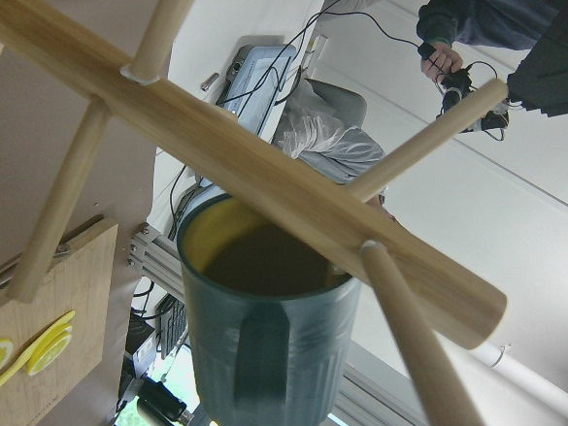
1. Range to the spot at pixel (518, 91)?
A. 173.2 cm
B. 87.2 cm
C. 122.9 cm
B. 87.2 cm
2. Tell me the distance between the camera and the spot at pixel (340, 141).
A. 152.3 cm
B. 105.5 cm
A. 152.3 cm
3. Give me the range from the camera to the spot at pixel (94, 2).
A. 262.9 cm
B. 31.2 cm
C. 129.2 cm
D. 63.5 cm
B. 31.2 cm
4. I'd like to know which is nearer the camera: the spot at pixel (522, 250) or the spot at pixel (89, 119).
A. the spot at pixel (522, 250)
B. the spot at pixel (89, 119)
B. the spot at pixel (89, 119)
